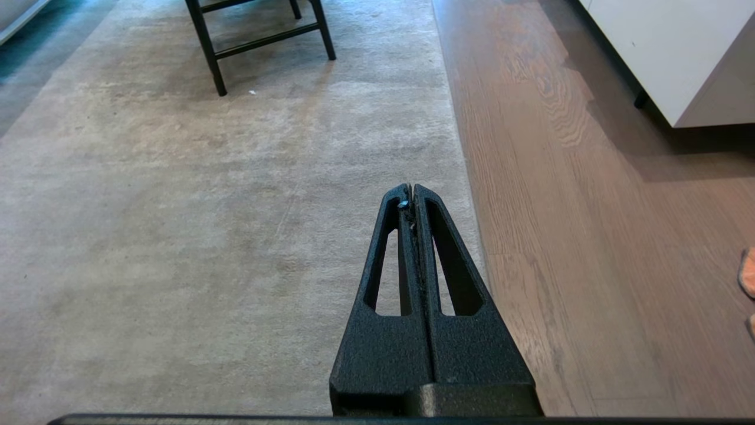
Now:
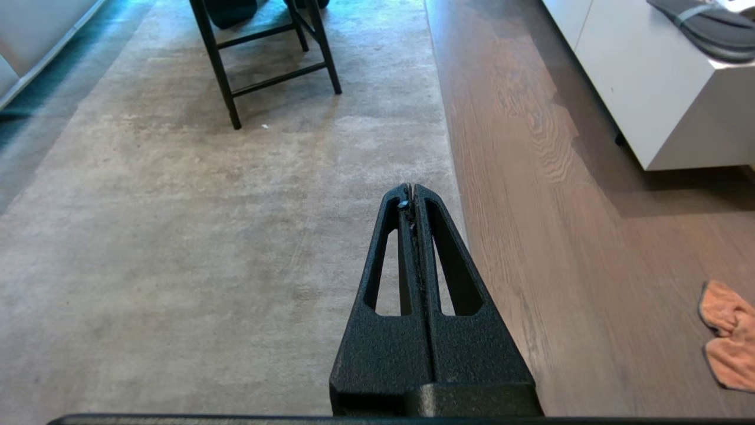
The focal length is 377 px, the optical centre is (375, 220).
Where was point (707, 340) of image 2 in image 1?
[751, 312]
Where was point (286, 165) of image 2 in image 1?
[275, 131]
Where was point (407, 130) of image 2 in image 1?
[406, 95]
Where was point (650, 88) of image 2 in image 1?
[680, 33]
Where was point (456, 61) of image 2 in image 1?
[459, 27]
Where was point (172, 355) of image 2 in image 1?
[139, 332]
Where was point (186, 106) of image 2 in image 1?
[168, 73]
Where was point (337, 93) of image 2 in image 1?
[331, 59]
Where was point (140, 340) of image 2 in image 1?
[104, 316]
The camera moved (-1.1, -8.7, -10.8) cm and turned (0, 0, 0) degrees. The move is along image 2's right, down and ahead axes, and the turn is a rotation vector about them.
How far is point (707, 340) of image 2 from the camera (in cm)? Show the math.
Same point in image 1: (751, 312)
Lens distortion: small
Without the rotation = (751, 312) rotated by (0, 0, 0) degrees = (751, 312)
Shift in x = 751 - 707 = 44 px
Pixels from centre = 751 - 375 = 376 px
Depth = (focal length * move right - pixels from centre * move ahead) / shift = (377 * (-1.1) - 376 * (-10.8)) / 44 = (-414.7 - (-4060.8)) / 44 = 3646.1 / 44 = 82.9 cm
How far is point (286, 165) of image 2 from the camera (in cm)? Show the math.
Same point in image 1: (275, 131)
Lens distortion: small
Without the rotation = (275, 131) rotated by (0, 0, 0) degrees = (275, 131)
Shift in y = 131 - 165 = -34 px
Pixels from centre = 131 - 220 = -89 px
Depth = (focal length * move down - pixels from centre * move ahead) / shift = (377 * (-8.7) - (-89) * (-10.8)) / (-34) = (-3279.9 - 961.2) / (-34) = -4241.1 / (-34) = 124.7 cm
